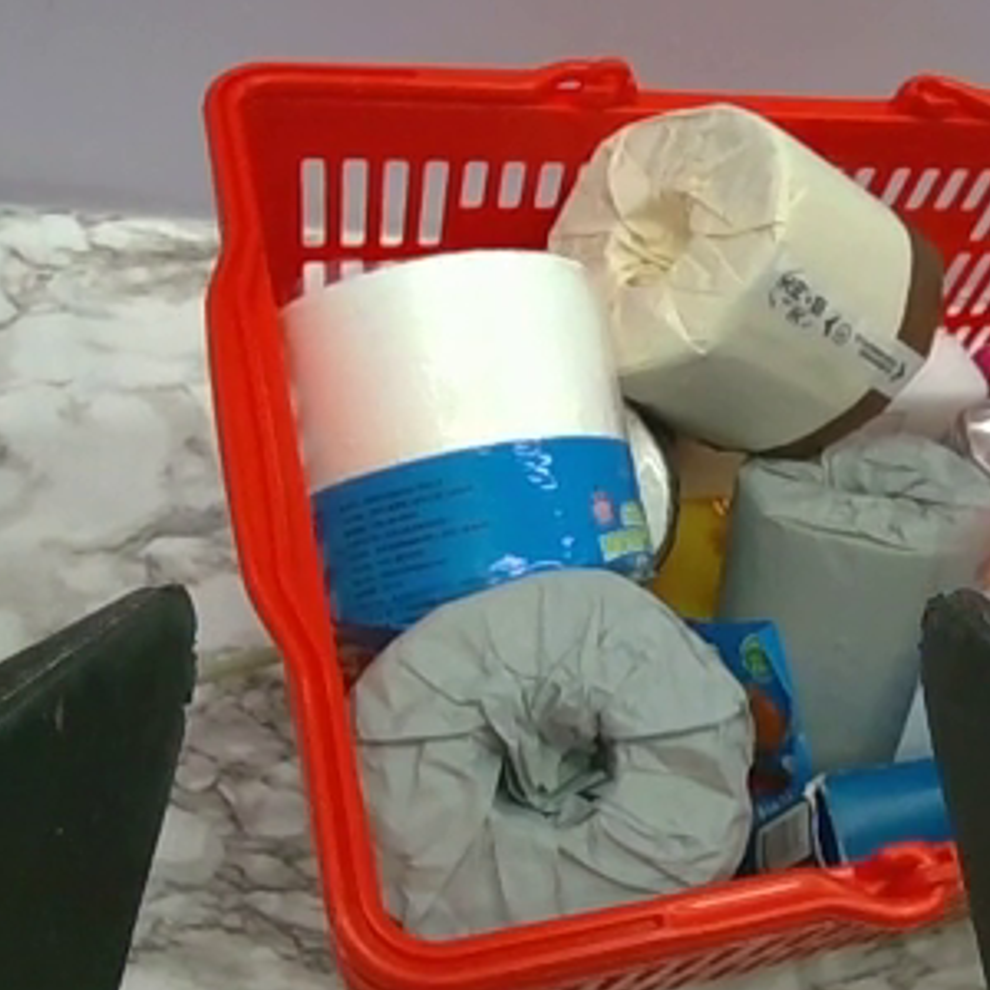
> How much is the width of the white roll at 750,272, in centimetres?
14.6 cm
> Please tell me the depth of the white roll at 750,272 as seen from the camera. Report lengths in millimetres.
438 mm
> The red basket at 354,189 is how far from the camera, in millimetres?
493 mm
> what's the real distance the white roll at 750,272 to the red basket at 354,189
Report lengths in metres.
0.160 m
